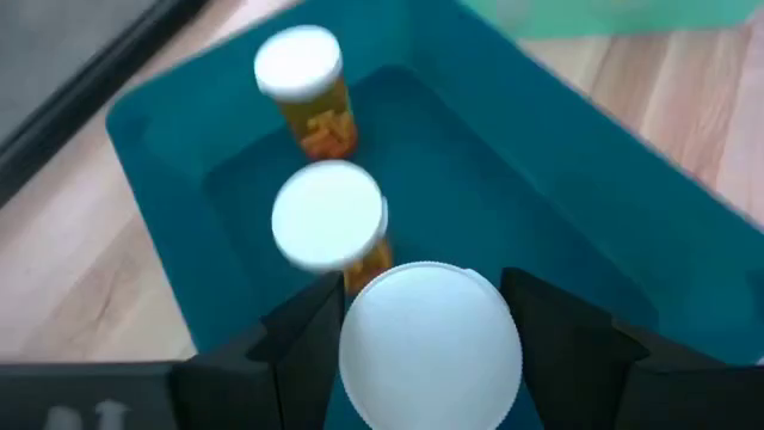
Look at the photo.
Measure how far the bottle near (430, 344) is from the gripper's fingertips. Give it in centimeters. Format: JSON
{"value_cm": 2.3}
